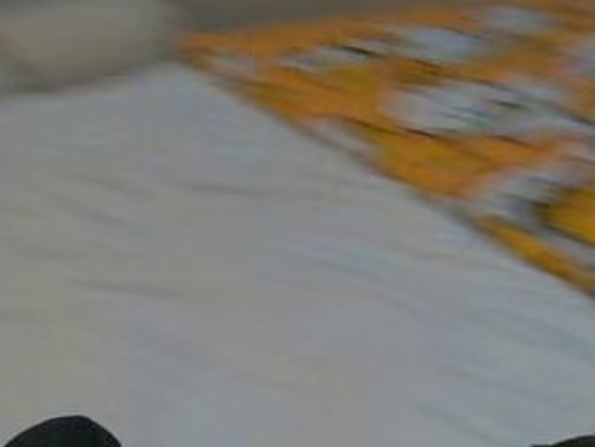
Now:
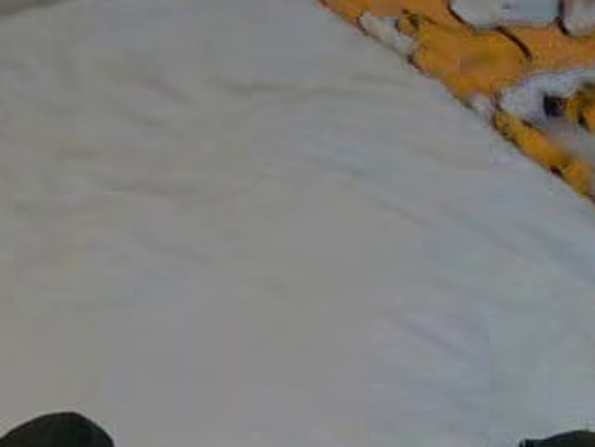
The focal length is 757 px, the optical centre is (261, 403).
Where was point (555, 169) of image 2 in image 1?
[538, 264]
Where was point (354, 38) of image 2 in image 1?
[305, 141]
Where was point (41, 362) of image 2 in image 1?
out of view
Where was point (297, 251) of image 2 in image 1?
[315, 350]
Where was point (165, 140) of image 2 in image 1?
[143, 240]
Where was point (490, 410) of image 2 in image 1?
out of view
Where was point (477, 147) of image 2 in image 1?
[458, 244]
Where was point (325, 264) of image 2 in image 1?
[348, 362]
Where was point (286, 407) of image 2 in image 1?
out of view
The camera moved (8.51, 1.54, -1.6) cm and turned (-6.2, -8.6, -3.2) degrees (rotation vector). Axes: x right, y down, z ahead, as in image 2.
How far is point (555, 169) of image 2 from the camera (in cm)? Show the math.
Match in image 1: (538, 264)
Lens distortion: small
Corrected for the turn = (538, 264) rotated by (6.2, 8.6, 3.2) degrees = (696, 185)
Parallax in x = 696 - 555 = 141 px
Pixels from centre = 696 - 261 = 435 px
Depth = (focal length * move right - pixels from centre * move ahead) / parallax = (757 * 8.51 - 435 * (-1.6)) / 141 = (6442.07 - (-696)) / 141 = 7138.07 / 141 = 50.6 cm
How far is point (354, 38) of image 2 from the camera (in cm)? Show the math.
Match in image 1: (305, 141)
Lens distortion: small
Corrected for the turn = (305, 141) rotated by (6.2, 8.6, 3.2) degrees = (444, 44)
Parallax in x = 444 - 354 = 90 px
Pixels from centre = 444 - 261 = 183 px
Depth = (focal length * move right - pixels from centre * move ahead) / parallax = (757 * 8.51 - 183 * (-1.6)) / 90 = (6442.07 - (-292.8)) / 90 = 6734.87 / 90 = 74.8 cm
